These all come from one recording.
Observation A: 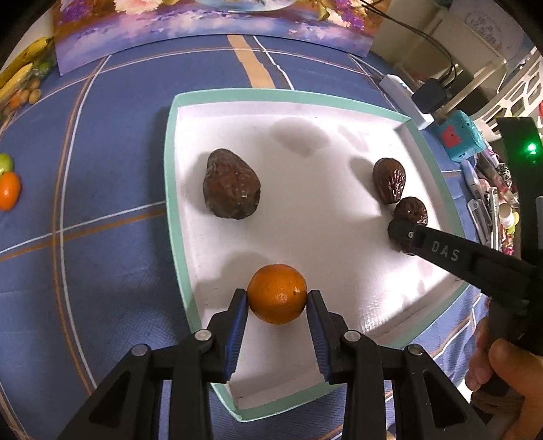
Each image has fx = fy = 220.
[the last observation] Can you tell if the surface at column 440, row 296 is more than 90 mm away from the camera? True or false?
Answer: true
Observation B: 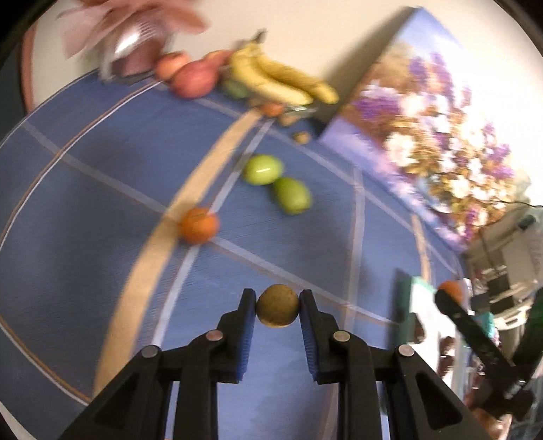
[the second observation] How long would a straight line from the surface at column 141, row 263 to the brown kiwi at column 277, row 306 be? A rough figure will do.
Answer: 141 mm
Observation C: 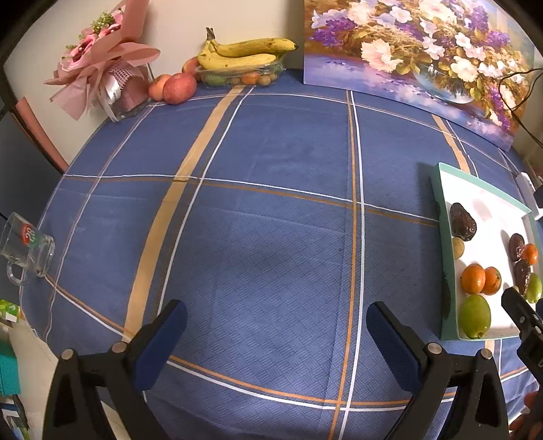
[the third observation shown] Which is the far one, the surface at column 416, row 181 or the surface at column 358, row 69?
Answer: the surface at column 358, row 69
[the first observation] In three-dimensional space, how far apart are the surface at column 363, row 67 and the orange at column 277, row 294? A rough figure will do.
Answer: 447 mm
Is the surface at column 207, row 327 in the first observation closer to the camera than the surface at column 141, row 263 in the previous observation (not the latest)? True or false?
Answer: true
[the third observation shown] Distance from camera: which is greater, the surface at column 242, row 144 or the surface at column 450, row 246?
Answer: the surface at column 242, row 144
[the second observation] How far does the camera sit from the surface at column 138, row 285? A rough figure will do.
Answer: 162 mm
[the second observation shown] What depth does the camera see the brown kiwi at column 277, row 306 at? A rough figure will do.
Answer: 108 mm
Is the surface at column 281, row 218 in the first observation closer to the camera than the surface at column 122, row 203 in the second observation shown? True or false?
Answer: true
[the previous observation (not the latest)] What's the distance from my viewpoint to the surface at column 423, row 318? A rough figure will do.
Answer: 295 mm
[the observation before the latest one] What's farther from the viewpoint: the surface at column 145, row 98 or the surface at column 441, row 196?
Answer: the surface at column 441, row 196
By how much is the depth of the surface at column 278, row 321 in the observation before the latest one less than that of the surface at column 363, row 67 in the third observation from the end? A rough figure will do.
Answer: 215 mm
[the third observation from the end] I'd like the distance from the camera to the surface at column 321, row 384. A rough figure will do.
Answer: 109 mm
